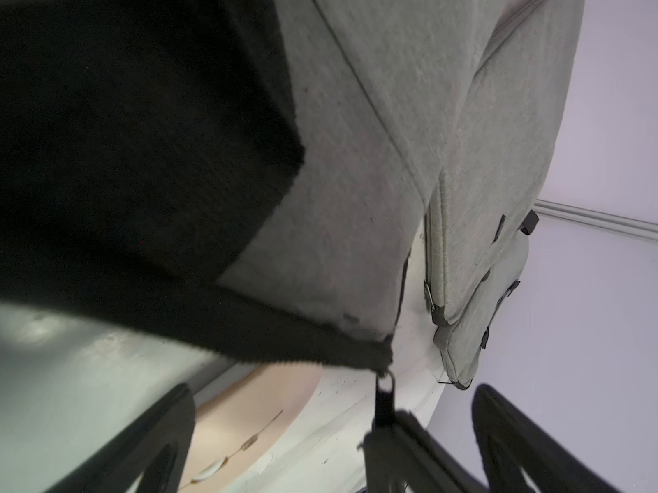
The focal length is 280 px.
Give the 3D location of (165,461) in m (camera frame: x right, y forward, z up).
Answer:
(-0.047, 0.082, -0.059)

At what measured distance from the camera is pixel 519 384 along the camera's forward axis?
2.164 feet

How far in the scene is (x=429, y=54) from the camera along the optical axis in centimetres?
11.9

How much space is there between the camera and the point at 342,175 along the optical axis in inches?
4.19

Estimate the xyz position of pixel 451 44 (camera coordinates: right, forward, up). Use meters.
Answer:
(0.058, 0.127, 0.090)

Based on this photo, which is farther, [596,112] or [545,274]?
[545,274]

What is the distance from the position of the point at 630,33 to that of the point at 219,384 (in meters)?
0.677

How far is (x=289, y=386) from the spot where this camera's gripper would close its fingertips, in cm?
8.4

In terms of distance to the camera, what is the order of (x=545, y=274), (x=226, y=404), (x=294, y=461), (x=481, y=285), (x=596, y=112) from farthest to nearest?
(x=545, y=274), (x=596, y=112), (x=481, y=285), (x=294, y=461), (x=226, y=404)

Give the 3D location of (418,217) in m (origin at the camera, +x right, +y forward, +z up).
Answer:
(0.049, 0.150, 0.015)

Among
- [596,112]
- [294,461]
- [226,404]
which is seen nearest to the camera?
[226,404]

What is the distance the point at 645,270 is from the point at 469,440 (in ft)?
1.855

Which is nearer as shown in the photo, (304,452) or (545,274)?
(304,452)

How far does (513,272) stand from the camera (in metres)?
0.550

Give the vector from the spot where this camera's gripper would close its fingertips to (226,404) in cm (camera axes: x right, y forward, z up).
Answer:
(-5.3, 4.1, -2.2)

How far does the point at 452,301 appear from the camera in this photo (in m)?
0.329

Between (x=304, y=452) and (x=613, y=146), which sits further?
(x=613, y=146)

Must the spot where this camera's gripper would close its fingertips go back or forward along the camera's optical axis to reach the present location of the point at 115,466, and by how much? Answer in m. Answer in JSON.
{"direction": "back", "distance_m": 0.034}

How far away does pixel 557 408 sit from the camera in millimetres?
612

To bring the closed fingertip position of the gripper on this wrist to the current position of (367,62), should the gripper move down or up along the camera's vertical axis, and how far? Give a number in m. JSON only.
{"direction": "up", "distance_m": 0.111}

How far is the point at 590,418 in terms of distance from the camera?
22.88 inches

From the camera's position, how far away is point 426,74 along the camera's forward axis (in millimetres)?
122

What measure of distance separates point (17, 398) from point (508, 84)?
0.338 meters

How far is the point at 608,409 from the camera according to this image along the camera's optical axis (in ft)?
1.879

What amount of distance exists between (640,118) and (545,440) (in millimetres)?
696

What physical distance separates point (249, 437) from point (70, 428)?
0.082 meters

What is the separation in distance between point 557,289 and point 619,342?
0.150 meters
